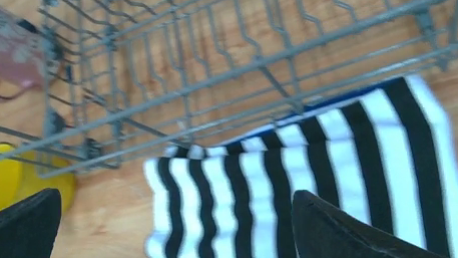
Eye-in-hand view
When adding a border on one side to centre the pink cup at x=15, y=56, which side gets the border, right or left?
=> left
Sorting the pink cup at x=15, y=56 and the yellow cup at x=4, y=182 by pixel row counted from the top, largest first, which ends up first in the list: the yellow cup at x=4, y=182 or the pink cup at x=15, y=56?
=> the yellow cup
